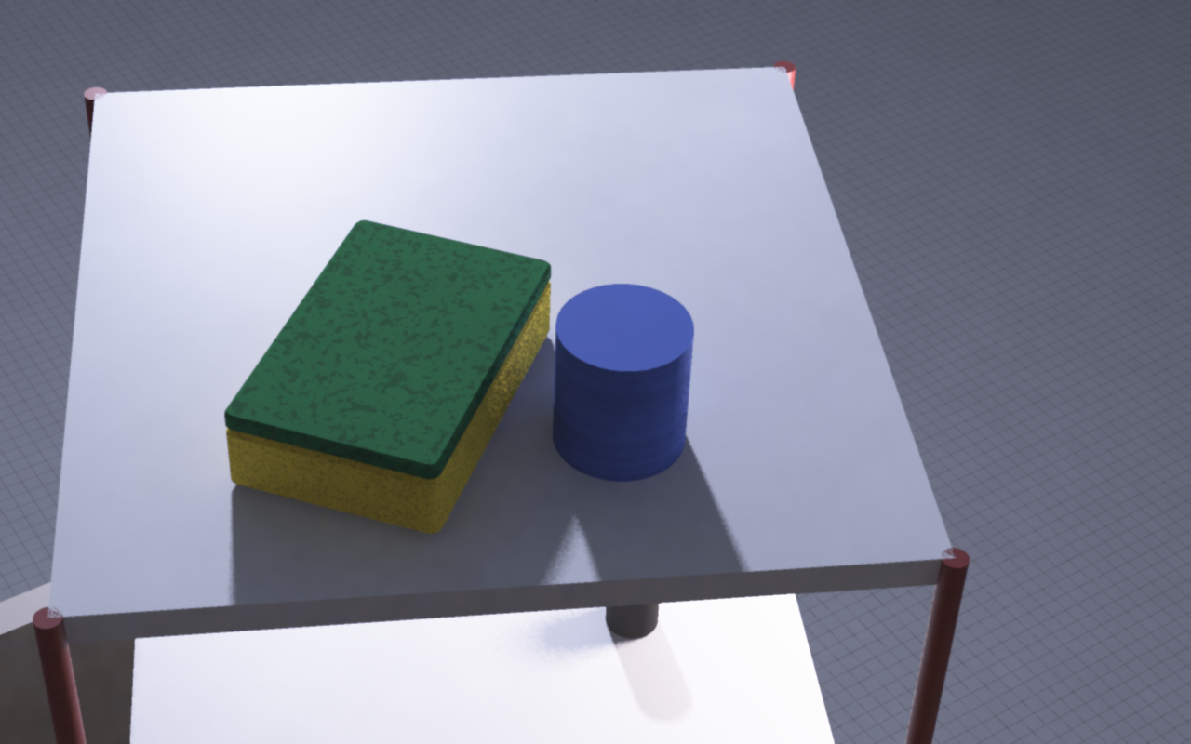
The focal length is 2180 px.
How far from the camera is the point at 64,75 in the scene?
9.874 ft

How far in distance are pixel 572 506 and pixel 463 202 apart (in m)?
0.159

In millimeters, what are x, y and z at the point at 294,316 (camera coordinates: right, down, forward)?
(-93, -17, 674)

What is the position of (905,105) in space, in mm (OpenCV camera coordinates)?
(431, -370, 3024)

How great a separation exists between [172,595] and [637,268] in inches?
8.22

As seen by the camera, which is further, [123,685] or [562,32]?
[562,32]

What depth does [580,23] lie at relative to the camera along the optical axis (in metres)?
3.159

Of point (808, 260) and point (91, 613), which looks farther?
point (808, 260)

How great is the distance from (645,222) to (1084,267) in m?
2.080

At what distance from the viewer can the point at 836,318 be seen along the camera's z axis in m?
0.729

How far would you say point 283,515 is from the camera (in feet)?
2.127

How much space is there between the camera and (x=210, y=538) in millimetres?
640

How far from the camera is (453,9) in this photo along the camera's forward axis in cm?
317.7

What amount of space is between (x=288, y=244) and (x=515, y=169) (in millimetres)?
91

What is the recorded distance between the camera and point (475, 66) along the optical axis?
3.063 metres

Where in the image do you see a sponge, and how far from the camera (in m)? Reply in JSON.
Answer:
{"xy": [390, 376], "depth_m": 0.654}

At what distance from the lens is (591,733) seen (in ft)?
2.704

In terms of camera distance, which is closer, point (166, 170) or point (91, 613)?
point (91, 613)
